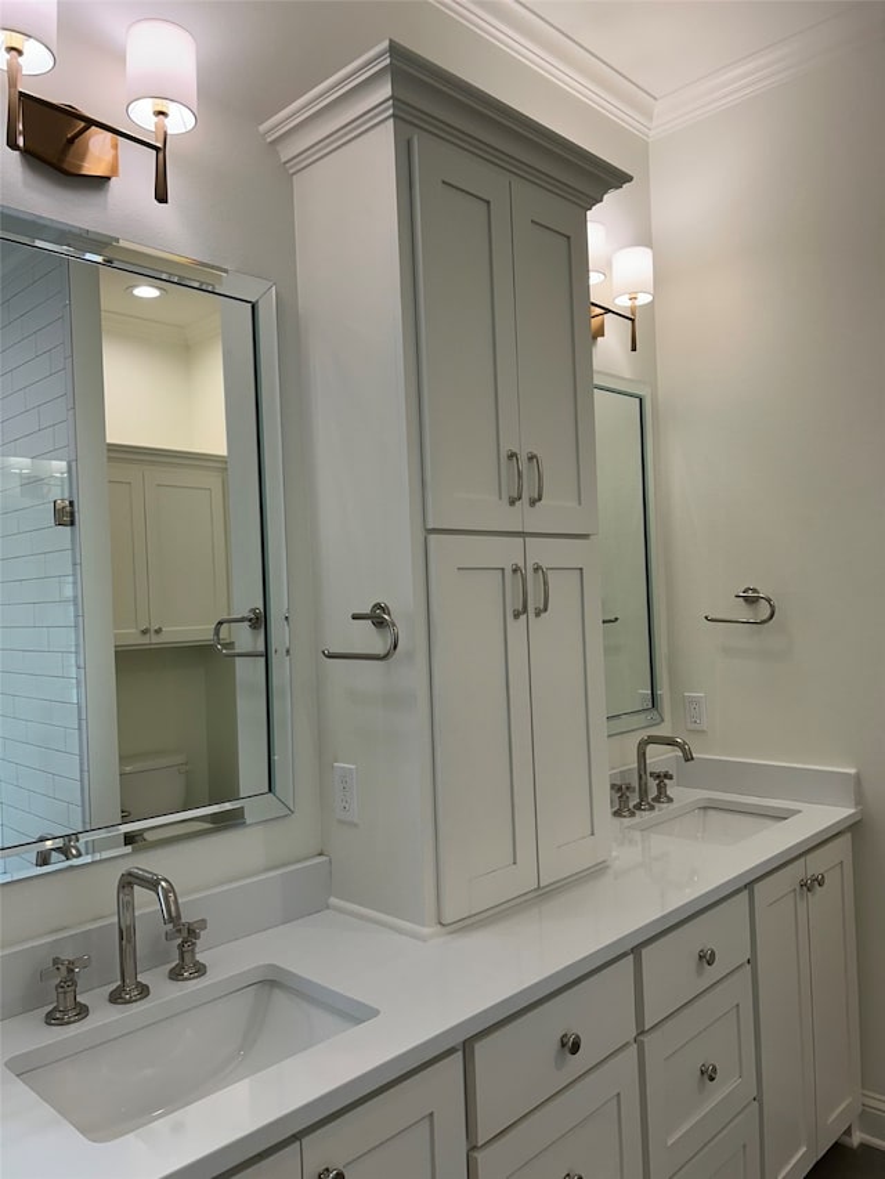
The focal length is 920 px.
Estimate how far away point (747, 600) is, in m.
2.64
